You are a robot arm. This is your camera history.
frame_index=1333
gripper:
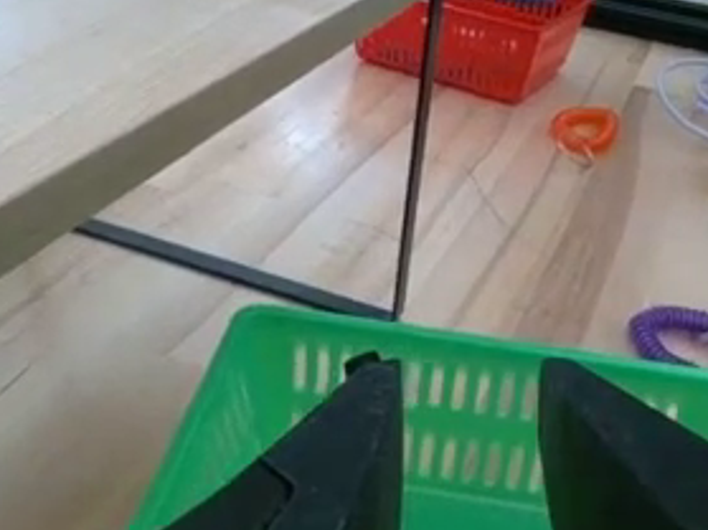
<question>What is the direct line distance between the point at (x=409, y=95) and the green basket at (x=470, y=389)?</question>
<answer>I'd say 13.4 inches.</answer>
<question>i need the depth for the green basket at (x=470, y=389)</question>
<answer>That's 9.8 inches.</answer>
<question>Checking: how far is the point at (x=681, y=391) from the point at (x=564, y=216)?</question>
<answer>Roughly 7.9 inches.</answer>
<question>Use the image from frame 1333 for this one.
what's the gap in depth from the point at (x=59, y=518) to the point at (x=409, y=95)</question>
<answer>11.6 inches more distance.</answer>
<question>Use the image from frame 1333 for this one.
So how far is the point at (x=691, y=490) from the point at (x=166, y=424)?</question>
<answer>approx 9.8 inches</answer>
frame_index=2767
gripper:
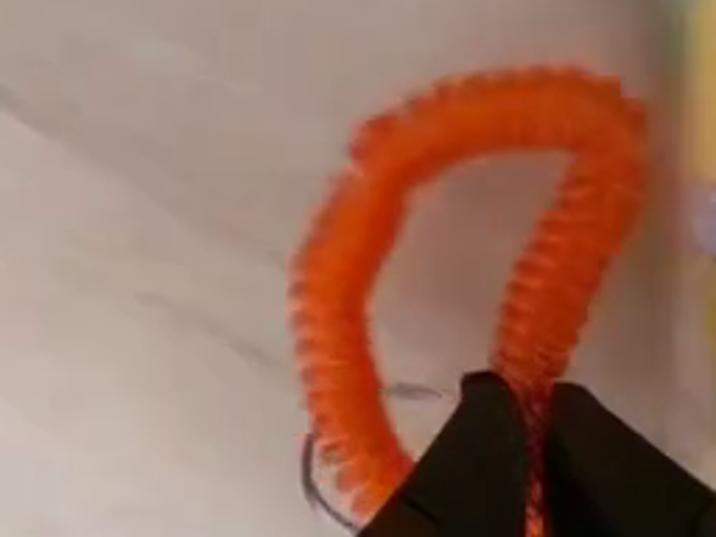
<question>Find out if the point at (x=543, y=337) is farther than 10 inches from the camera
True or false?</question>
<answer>false</answer>
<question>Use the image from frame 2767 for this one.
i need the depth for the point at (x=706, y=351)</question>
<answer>Looks like 3.8 inches.</answer>
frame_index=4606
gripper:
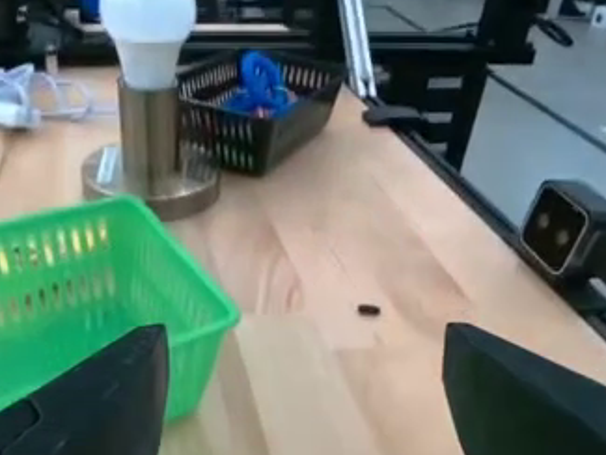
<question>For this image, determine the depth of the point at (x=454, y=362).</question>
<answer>The point at (x=454, y=362) sits about 4.0 inches away.</answer>
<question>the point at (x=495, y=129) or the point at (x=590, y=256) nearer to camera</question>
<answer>It's the point at (x=590, y=256).</answer>
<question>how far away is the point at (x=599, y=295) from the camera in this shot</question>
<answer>Depth: 14.1 inches.</answer>
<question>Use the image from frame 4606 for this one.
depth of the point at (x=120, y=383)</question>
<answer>Close to 3.1 inches.</answer>
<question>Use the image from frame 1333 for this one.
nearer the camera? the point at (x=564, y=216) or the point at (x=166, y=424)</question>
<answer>Closer: the point at (x=166, y=424)</answer>
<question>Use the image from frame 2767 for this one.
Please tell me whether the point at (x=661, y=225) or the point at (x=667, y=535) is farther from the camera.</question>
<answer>The point at (x=661, y=225) is more distant.</answer>
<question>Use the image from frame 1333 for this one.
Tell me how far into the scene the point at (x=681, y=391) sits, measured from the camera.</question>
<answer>I'd estimate 9.3 inches.</answer>
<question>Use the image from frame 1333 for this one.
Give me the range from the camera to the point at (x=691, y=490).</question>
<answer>Estimated at 2.6 inches.</answer>
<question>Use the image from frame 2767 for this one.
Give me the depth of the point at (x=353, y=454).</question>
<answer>Its depth is about 4.8 inches.</answer>
